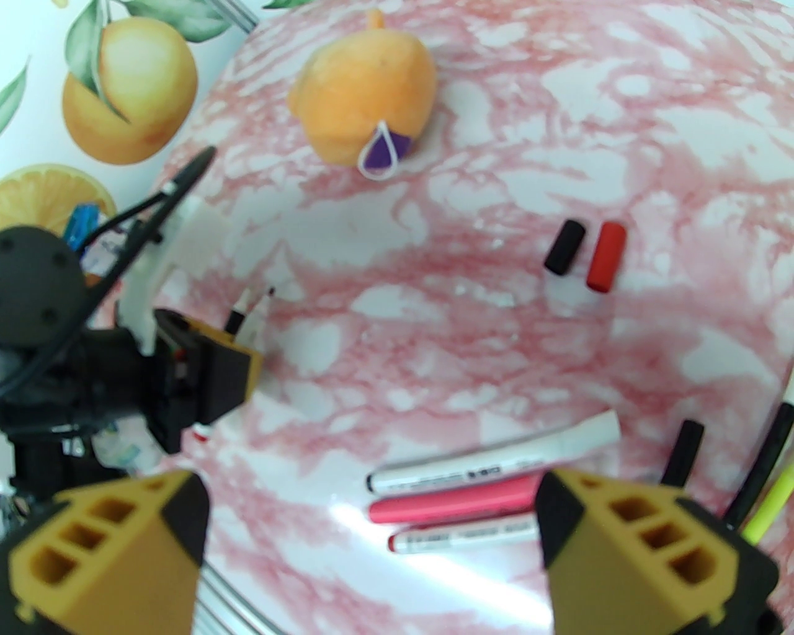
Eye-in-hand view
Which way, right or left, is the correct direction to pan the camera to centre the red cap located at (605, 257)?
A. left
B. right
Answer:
B
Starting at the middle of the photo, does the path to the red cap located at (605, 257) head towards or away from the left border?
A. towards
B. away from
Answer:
B
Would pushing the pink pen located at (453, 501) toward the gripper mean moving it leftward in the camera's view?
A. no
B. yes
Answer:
B
